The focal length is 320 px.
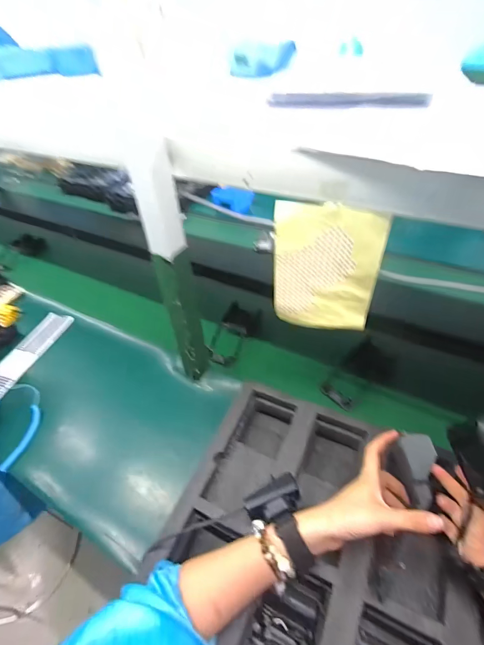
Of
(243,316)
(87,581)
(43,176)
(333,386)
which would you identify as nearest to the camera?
(333,386)

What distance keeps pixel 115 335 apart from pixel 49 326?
171 millimetres

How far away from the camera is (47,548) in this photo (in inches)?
44.58

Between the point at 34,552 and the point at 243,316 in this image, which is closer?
the point at 243,316

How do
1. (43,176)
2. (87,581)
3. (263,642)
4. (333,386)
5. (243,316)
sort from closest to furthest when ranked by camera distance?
(263,642) → (333,386) → (243,316) → (87,581) → (43,176)

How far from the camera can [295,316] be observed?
1.539ft

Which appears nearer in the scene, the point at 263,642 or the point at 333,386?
the point at 263,642

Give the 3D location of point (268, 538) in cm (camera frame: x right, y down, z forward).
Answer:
(3.0, 24.5, 36.5)

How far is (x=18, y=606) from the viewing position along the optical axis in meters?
1.008

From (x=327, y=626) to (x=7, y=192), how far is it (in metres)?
2.292

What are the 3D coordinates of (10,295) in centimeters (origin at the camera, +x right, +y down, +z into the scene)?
(-66.8, -7.9, 93.0)

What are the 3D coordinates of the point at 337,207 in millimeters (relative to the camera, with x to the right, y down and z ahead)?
(102, -123, 346)

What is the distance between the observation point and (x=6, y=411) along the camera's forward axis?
0.696 meters

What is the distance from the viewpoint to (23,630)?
38.84 inches

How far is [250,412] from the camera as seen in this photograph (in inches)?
22.98

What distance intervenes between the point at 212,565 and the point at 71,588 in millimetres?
1023

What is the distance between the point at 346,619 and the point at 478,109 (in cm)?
68.0

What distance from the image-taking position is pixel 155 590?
1.131ft

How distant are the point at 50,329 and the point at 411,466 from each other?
0.856m

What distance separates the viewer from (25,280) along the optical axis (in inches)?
46.81

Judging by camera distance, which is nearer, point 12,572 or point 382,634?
point 382,634

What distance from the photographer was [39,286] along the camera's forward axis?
123.3 cm

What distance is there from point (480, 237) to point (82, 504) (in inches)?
53.08
